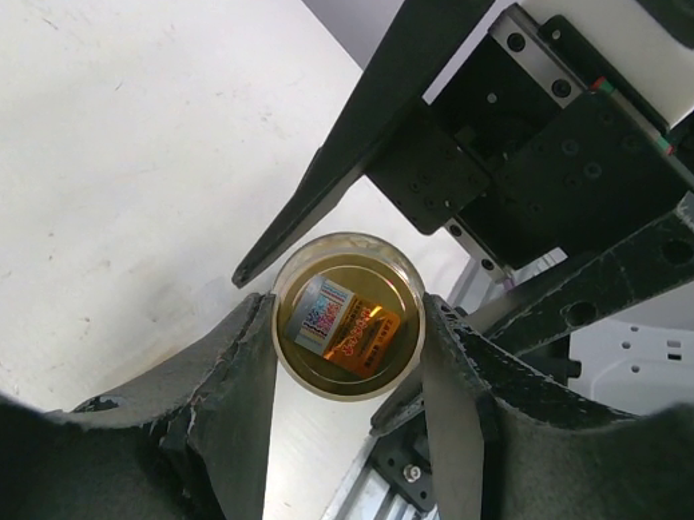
What distance separates the spot at pixel (379, 425) from the camera?
18.5 centimetres.
What distance separates the spot at pixel (234, 92) from the camera?
49.0 centimetres.
What distance separates the spot at pixel (336, 250) from the camera?
13.6 centimetres.
What distance separates the spot at pixel (412, 91) from the camera?
15.9 centimetres.
What distance separates the spot at pixel (511, 389) from the camera?
8.0 centimetres.
